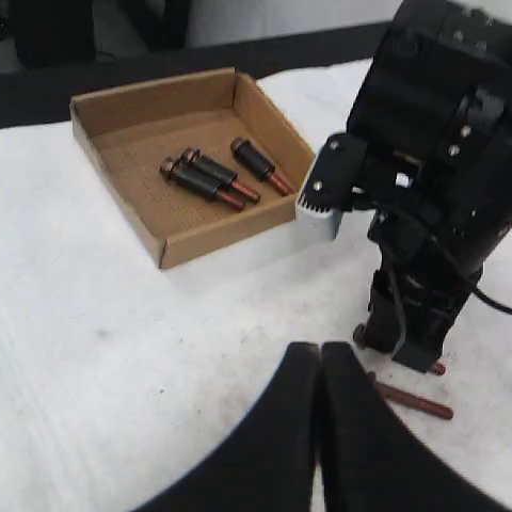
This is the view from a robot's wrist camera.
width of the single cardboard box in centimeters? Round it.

17

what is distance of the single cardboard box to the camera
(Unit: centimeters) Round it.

41

